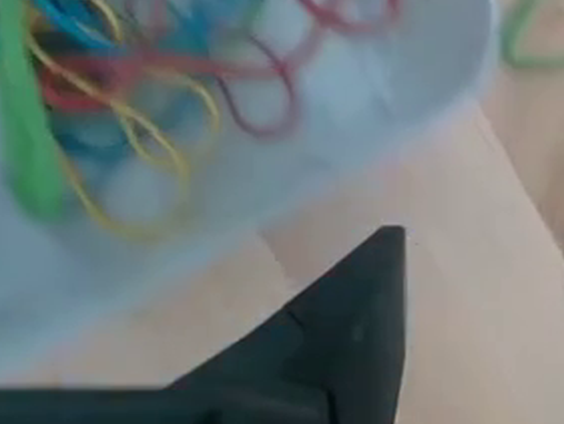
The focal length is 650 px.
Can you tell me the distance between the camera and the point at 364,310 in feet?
0.259

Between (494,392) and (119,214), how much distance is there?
0.495 feet

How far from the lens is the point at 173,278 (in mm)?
239

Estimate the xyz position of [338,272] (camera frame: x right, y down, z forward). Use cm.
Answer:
(0.8, 0.8, 8.6)

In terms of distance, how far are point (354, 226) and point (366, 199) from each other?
0.010m

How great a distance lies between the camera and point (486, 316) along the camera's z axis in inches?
9.51

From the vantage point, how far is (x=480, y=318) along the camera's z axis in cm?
24.2

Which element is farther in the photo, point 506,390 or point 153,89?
point 506,390

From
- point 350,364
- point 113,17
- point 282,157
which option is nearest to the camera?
point 350,364

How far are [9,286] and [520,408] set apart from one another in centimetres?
18.6

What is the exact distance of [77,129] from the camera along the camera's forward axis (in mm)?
221

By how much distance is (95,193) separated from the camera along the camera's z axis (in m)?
0.230

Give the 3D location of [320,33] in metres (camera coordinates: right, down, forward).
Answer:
(0.013, -0.062, 0.225)

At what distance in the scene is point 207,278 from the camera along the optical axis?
239 mm

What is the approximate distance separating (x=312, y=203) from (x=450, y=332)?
2.81 inches

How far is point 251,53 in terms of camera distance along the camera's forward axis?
0.226 meters

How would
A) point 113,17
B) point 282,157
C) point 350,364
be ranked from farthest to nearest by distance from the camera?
point 282,157 > point 113,17 > point 350,364

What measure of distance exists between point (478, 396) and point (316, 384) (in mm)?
202

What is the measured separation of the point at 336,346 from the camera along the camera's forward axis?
69 millimetres

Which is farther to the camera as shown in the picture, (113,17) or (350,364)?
(113,17)

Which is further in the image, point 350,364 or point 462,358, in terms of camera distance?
point 462,358

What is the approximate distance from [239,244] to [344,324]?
16.7 cm

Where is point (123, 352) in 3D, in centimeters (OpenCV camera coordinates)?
(-5.2, 4.7, 24.1)
